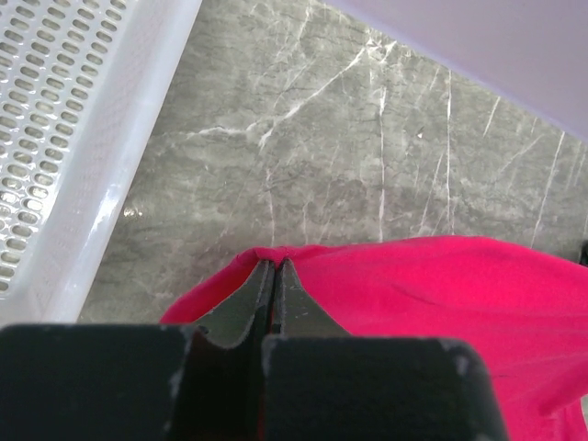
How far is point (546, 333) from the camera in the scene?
364 millimetres

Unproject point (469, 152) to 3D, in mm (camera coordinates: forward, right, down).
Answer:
(439, 217, -87)

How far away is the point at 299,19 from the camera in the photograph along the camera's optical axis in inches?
13.45

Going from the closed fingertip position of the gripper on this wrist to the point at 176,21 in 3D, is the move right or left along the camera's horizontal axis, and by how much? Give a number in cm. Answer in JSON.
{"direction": "left", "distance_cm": 5.6}

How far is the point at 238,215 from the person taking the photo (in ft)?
1.028

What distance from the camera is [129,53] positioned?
0.839 feet

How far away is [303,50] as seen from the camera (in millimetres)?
343

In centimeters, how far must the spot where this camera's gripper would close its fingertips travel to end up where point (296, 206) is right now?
19.1

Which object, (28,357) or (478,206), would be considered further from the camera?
(478,206)

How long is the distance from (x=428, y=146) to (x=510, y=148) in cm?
14.9

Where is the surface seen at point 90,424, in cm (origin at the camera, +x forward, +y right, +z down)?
(2.9, -1.6, 1.6)

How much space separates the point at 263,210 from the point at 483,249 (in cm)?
20.6

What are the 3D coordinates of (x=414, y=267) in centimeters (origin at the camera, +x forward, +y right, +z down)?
(31.3, 10.7, 3.9)

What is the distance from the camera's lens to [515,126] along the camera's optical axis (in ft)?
1.573

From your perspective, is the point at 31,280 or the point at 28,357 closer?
the point at 28,357

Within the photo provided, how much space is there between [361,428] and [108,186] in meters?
0.179

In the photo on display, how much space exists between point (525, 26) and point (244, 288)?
0.408 meters

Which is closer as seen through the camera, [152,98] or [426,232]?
[152,98]

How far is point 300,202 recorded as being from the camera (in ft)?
1.113

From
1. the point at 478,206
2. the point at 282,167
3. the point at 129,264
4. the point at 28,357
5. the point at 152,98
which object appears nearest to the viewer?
the point at 28,357

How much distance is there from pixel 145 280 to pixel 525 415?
40.7cm

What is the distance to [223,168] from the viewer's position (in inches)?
12.14

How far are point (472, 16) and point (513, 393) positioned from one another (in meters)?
0.384

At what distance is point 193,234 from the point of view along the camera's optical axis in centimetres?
29.6

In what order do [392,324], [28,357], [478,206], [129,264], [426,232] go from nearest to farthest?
1. [28,357]
2. [129,264]
3. [392,324]
4. [426,232]
5. [478,206]

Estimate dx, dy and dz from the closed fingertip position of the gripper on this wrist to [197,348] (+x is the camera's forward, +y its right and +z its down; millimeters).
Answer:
(-110, -5, -4)

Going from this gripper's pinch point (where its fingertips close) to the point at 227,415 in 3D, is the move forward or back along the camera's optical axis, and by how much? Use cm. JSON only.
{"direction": "back", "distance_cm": 9.2}
